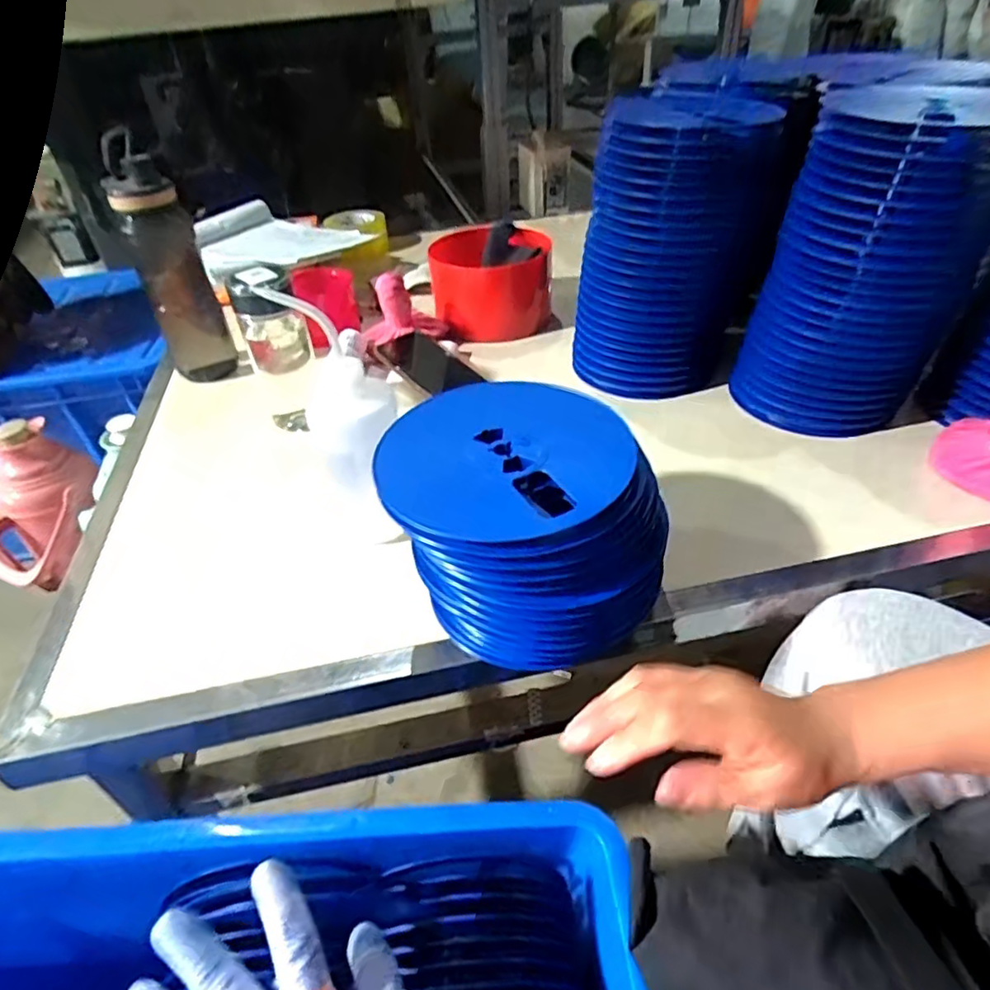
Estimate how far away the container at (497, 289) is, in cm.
86.8
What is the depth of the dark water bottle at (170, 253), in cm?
73.6
